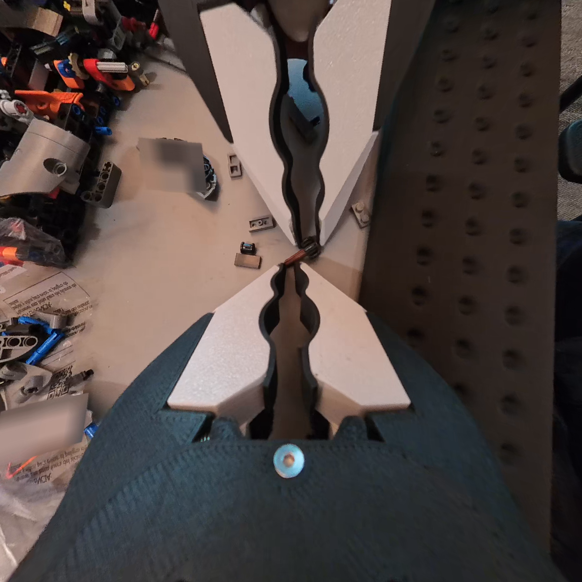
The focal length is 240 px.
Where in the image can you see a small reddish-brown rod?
[294, 257]

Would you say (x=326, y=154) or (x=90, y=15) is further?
(x=90, y=15)

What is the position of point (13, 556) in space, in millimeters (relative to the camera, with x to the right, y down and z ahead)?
(-144, 138, 127)

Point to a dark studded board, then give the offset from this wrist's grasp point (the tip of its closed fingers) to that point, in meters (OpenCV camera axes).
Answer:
[466,252], offset (0.093, -0.005, -0.022)

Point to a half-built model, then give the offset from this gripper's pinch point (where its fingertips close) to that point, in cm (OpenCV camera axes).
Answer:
(59, 104), offset (-14.4, -10.1, 0.1)

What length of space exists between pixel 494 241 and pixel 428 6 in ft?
0.345

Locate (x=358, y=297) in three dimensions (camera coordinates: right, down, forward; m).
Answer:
(0.040, 0.004, 0.145)

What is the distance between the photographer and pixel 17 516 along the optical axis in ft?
0.429

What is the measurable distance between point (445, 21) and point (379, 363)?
221 mm

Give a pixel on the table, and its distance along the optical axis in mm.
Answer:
[163, 271], 159 mm

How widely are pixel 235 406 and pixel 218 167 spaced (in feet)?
0.527

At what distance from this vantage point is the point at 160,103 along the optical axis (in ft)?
0.593

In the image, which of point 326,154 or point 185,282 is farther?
point 185,282

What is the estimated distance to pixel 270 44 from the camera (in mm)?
89

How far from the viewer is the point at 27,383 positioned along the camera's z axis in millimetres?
140

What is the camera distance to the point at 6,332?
15.0cm

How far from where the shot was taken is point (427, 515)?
0.138ft

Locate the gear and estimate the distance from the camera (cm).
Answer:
(310, 247), 15.0 cm

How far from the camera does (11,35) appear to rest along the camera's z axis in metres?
0.153

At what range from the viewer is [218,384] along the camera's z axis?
68 mm

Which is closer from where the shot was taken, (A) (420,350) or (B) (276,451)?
(B) (276,451)

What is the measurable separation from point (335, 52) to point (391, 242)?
0.085 metres
